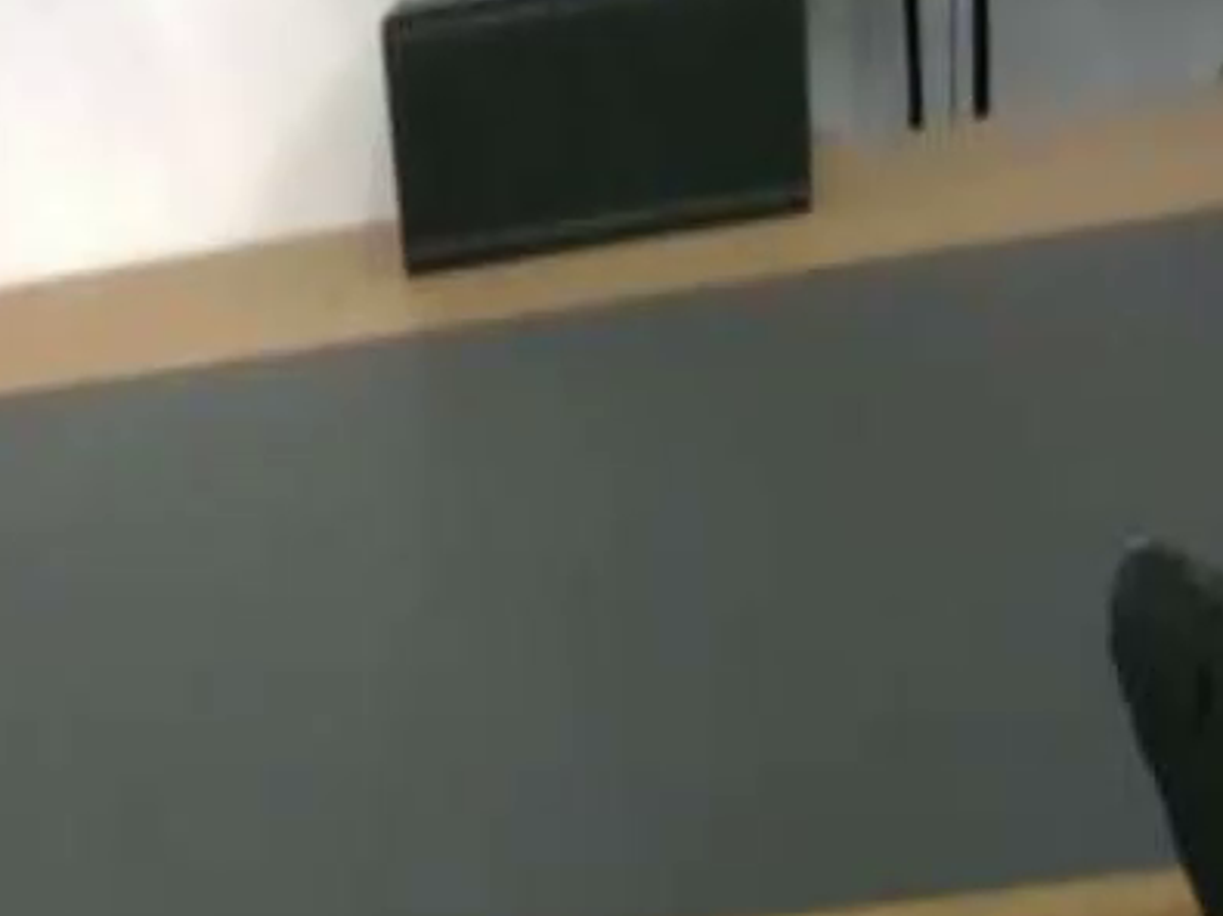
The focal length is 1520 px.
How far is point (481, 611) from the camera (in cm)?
39.5
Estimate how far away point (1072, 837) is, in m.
0.277
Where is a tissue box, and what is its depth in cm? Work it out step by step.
Location: (602, 106)
Endpoints: (393, 140), (805, 71)
Apparent size = sqrt((805 - 393)^2 + (140 - 71)^2) = 418 px
Physical size: about 19.1 cm
Depth = focal length * physical size / apparent size = 1520 * 19.1 / 418 = 69.5 cm
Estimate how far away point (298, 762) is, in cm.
34.7
